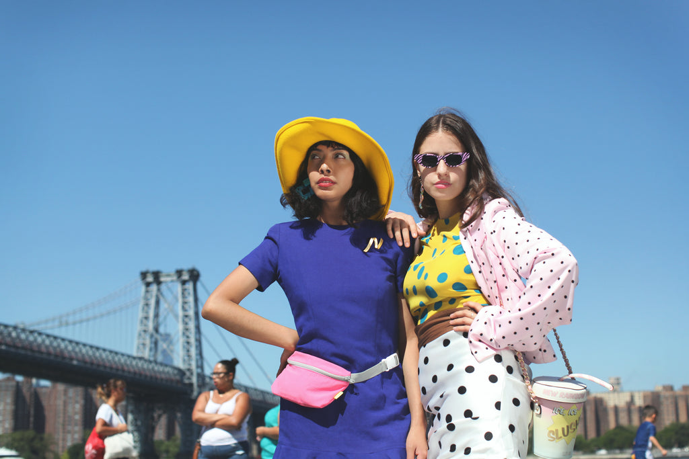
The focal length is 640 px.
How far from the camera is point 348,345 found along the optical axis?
5.61 ft

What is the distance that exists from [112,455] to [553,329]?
190 inches

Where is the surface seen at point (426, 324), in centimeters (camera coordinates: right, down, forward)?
(23, 26, 177)

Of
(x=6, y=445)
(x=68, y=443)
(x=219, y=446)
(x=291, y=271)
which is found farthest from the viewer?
(x=68, y=443)

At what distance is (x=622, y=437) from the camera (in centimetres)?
6644

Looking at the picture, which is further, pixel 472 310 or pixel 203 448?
pixel 203 448

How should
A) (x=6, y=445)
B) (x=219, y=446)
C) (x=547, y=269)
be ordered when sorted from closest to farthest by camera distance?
(x=547, y=269) < (x=219, y=446) < (x=6, y=445)

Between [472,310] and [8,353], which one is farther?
[8,353]

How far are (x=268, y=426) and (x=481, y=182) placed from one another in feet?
12.8

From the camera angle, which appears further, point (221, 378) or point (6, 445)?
point (6, 445)

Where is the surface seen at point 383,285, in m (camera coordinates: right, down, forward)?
(0.11, 0.15, 1.78)

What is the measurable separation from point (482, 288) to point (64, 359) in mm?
31677

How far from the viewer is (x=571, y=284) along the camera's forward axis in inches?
61.2

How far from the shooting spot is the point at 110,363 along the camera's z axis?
33844 millimetres

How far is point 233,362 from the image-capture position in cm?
537

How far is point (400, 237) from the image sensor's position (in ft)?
6.14

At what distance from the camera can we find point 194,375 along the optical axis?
42219 mm

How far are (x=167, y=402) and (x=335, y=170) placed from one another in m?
40.1

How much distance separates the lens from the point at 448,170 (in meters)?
1.85

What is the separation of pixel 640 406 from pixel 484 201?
85.2 metres

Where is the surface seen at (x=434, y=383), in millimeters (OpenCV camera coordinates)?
(235, 400, 1665)

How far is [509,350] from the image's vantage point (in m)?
1.63

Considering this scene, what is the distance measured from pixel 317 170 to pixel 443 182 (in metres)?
0.37
